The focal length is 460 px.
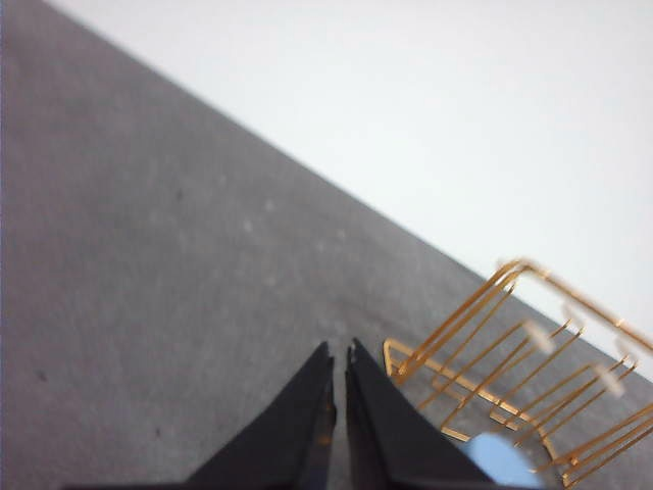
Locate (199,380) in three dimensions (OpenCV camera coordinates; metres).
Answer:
(-0.099, 0.096, 0.327)

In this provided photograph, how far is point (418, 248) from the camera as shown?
784 millimetres

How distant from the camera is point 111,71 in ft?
1.999

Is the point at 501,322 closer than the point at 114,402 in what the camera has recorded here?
No

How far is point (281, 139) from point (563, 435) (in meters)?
0.576

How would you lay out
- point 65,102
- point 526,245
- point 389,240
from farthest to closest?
point 526,245
point 389,240
point 65,102

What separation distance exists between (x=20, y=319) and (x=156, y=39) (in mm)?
526

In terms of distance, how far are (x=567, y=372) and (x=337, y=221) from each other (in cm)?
44.9

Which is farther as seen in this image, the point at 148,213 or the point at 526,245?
the point at 526,245

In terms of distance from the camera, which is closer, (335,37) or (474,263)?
(335,37)

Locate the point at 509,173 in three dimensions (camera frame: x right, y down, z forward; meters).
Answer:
(0.277, -0.116, 0.758)

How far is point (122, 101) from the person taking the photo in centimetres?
56.9

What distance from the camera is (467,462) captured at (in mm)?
73

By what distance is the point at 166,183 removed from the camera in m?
0.491

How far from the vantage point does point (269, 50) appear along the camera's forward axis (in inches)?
26.68

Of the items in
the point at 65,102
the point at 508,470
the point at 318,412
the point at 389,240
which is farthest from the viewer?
the point at 389,240

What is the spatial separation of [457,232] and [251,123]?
394 mm

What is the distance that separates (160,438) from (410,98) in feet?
1.913

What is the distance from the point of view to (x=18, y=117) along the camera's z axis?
1.403ft

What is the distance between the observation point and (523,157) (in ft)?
2.441

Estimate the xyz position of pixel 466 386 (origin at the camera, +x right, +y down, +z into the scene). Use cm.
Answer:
(14.2, 15.9, 52.0)

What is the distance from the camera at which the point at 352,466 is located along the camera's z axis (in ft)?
0.412

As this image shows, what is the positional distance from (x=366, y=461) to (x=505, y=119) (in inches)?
28.35
